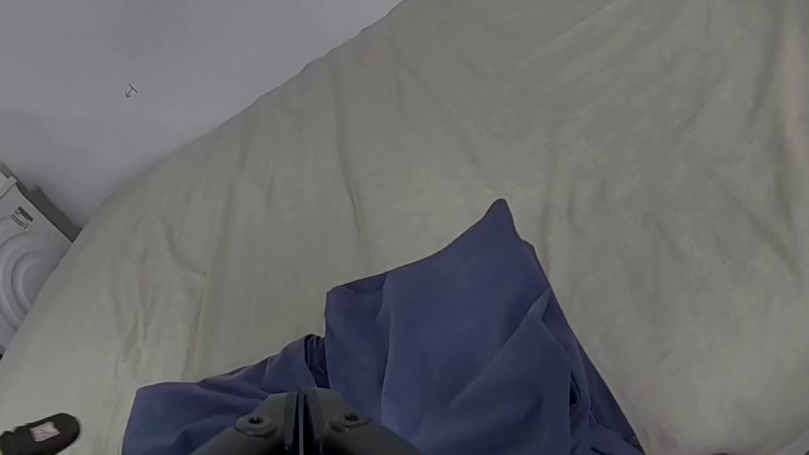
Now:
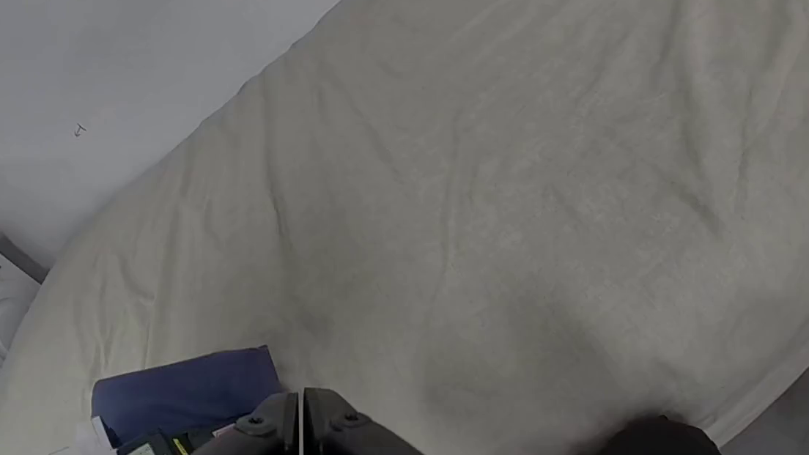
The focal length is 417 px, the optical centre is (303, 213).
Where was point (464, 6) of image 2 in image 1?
[555, 17]
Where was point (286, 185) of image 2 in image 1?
[361, 175]
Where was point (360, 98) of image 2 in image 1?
[445, 96]
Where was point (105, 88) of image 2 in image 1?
[163, 52]
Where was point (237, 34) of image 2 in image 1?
[304, 14]
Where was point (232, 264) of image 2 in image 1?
[299, 249]
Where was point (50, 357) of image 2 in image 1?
[79, 319]
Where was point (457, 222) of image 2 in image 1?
[555, 239]
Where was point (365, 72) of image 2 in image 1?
[448, 69]
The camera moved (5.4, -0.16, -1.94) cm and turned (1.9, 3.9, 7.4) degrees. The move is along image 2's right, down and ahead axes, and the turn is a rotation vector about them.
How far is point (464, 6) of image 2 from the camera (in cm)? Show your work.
In image 1: (555, 17)
Lens distortion: too large to triangulate
Estimated depth ~ 54.7 cm
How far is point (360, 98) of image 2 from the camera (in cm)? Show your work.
In image 1: (445, 96)
Lens distortion: too large to triangulate
Estimated depth ~ 56.6 cm
